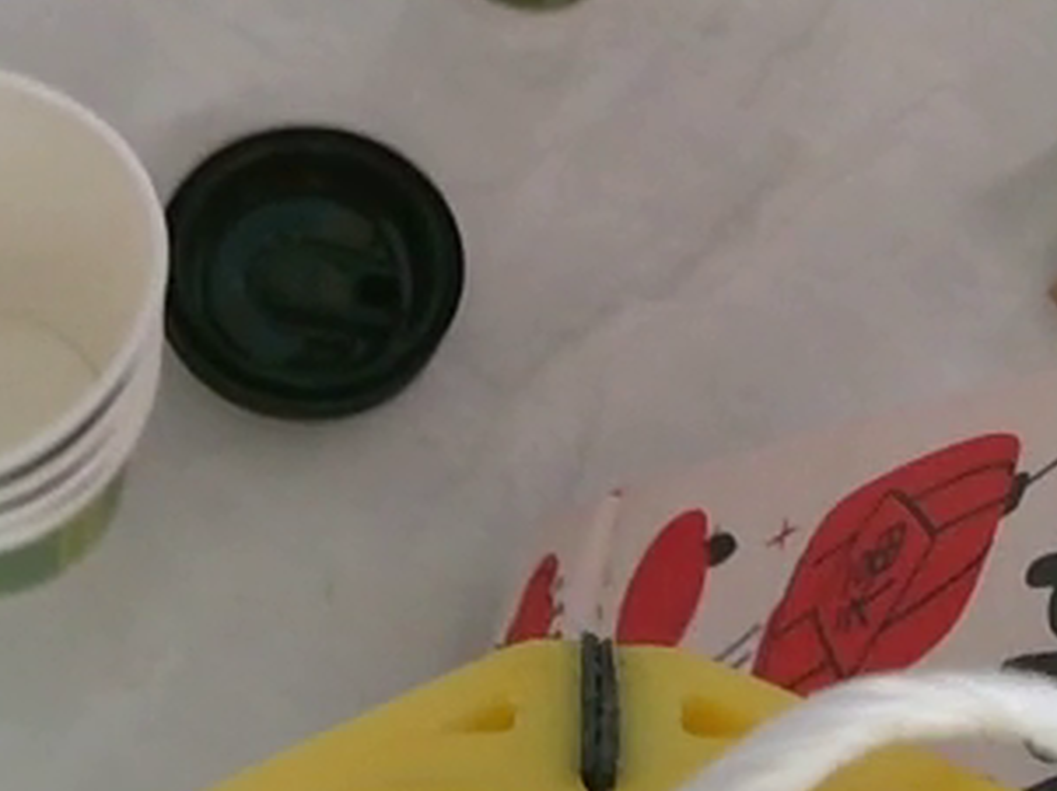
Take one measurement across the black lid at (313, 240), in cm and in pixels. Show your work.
True span ≈ 9.0 cm
Endpoints: (313, 127), (313, 418)
Span in pixels = 418 − 127 = 291 px
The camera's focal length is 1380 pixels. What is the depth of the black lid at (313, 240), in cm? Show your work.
Depth = focal length × true span ÷ span in pixels = 1380 × 9.0 ÷ 291 = 42.7 cm
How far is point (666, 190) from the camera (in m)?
0.489
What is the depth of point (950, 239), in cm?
51.2
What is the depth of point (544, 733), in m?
0.077
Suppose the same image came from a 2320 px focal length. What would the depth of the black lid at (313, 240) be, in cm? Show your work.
Depth = focal length × true span ÷ span in pixels = 2320 × 9.0 ÷ 291 = 71.8 cm
